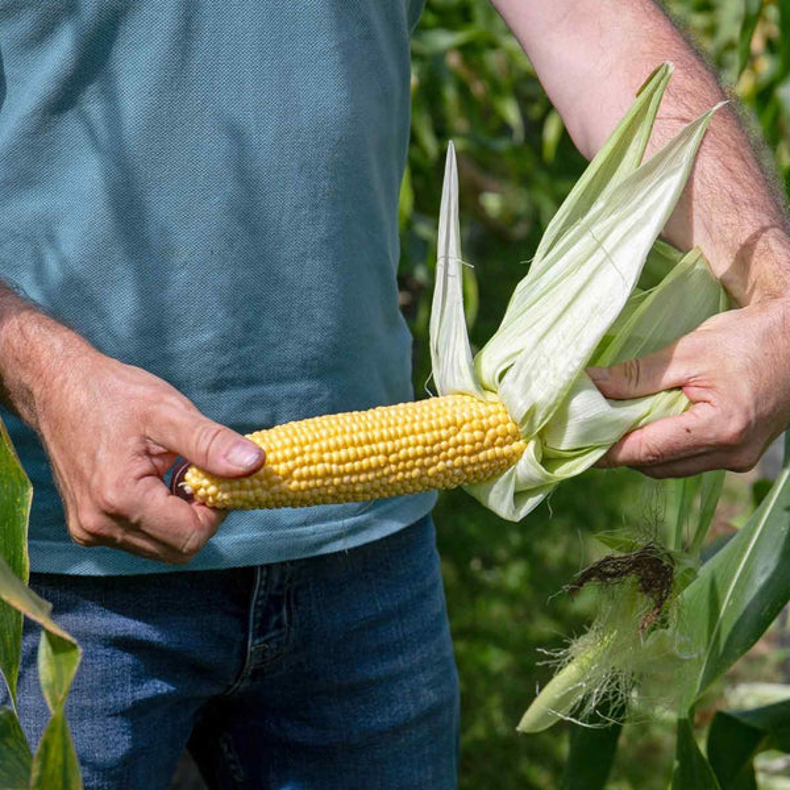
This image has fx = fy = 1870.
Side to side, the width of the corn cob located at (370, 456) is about 0.047 m.
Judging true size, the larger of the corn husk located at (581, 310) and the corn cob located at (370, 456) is the corn husk.
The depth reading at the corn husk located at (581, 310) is 1.068 m.
